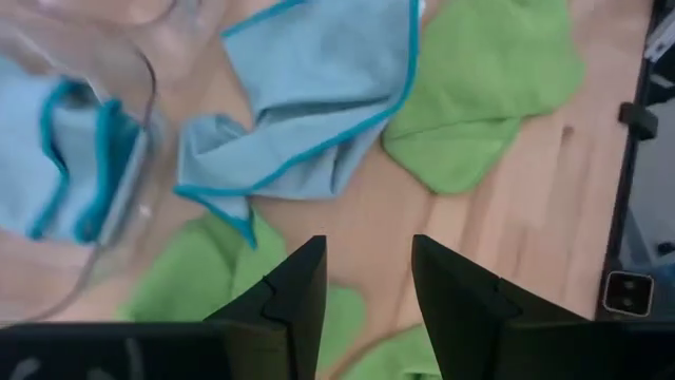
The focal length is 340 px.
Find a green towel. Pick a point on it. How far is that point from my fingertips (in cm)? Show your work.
Where the fingertips would meet: at (371, 253), depth ≈ 11.0 cm
Green towel: at (500, 74), depth ≈ 36.7 cm
Ahead = object depth - fingertip depth = 36.7 - 11.0 = 25.7 cm
Right of the fingertips ≈ 16.3 cm
Down from the fingertips ≈ -14.8 cm
Straight-line distance = sqrt(ahead^2 + right^2 + down^2) = sqrt(25.7^2 + 16.3^2 + (-14.8)^2) = 33.8 cm
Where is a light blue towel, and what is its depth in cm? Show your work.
Pixel: (322, 53)
Edges: (226, 48), (368, 146)
Size in pixels = sqrt((368 - 226)^2 + (146 - 48)^2) = 173 px
Actual size ≈ 16.5 cm
Depth = focal length * actual size / size in pixels = 340 * 16.5 / 173 = 32.4 cm
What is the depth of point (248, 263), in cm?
27.1
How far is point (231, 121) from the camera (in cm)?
31.0
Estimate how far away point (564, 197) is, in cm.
38.8
